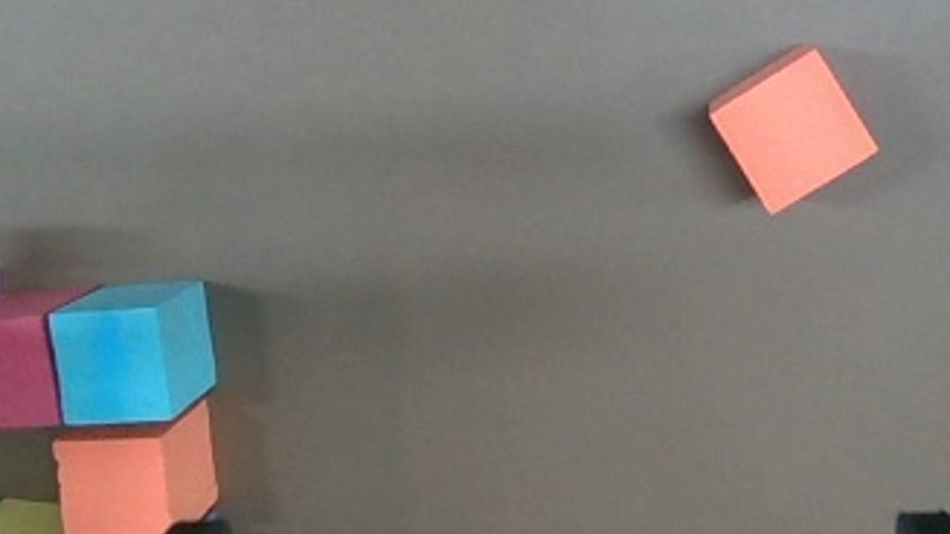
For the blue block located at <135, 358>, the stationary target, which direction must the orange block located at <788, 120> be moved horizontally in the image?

left

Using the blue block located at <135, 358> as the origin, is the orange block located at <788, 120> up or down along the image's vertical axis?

up

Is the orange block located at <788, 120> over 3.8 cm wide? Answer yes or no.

Yes.

